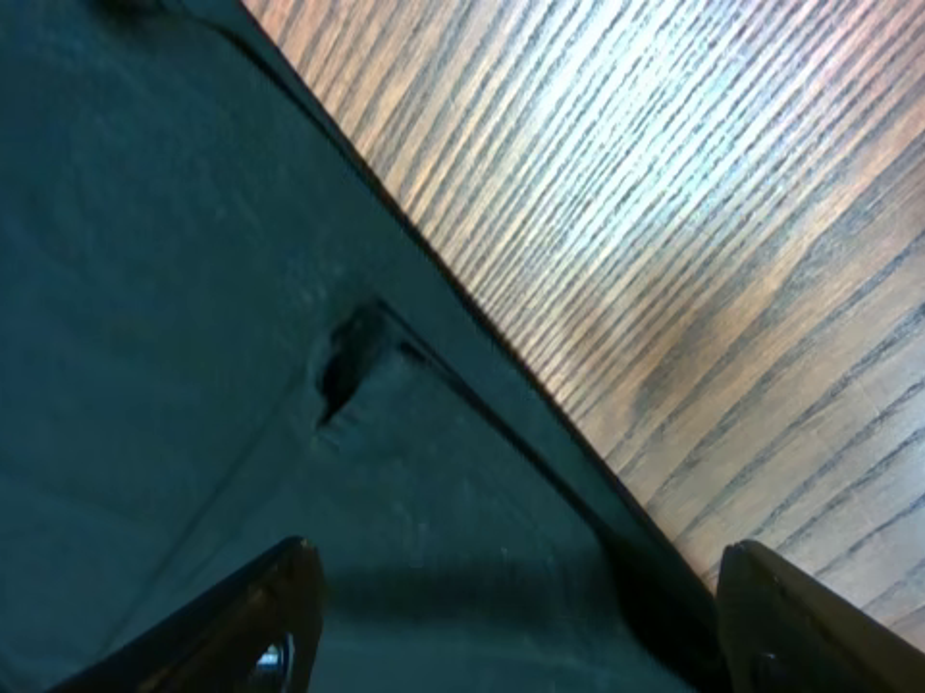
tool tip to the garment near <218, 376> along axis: 4.7 inches
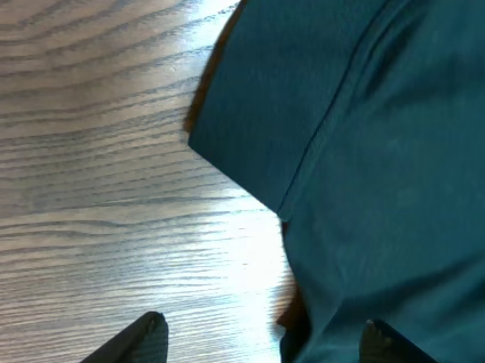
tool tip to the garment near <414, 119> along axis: 5.2 inches
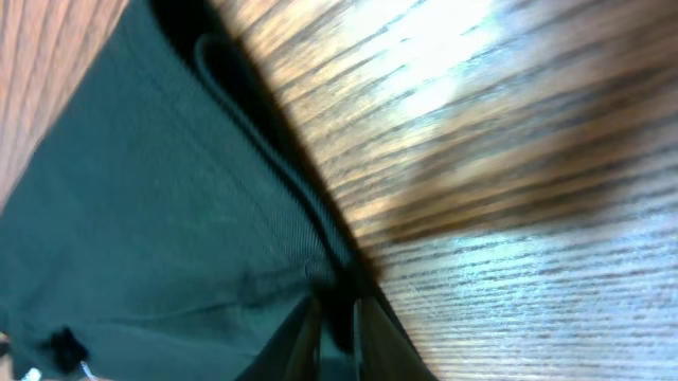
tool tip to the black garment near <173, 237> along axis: 2.3 inches
